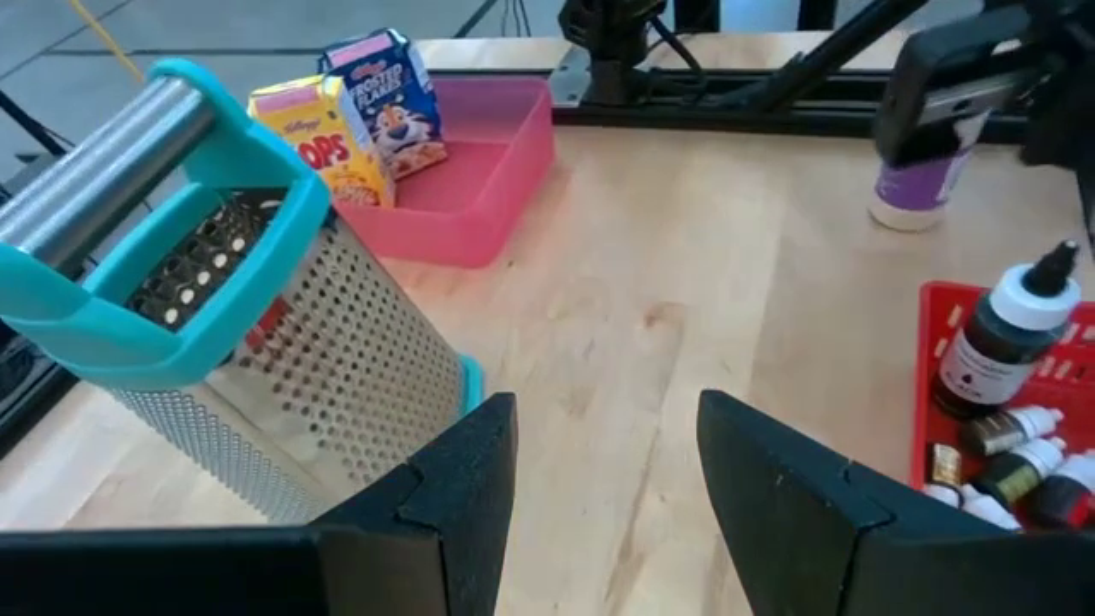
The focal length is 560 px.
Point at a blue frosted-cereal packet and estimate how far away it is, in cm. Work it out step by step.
Position in the image: (378, 65)
Edge pixels: (354, 40), (438, 160)
Apparent size = √((438 − 354)² + (160 − 40)²) = 146 px
Actual size ≈ 12.7 cm
Depth = focal length × actual size / apparent size = 560 × 12.7 / 146 = 48.7 cm
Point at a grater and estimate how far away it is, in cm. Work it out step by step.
Position in the image: (242, 324)
Edge pixels: (131, 409), (336, 216)
Apparent size = √((336 − 131)² + (409 − 216)²) = 282 px
Actual size ≈ 11.3 cm
Depth = focal length × actual size / apparent size = 560 × 11.3 / 282 = 22.4 cm
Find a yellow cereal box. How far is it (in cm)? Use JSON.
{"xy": [301, 108], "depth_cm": 44.2}
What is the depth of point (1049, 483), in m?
0.260
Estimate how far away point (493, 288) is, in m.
0.441
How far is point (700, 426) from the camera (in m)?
0.106
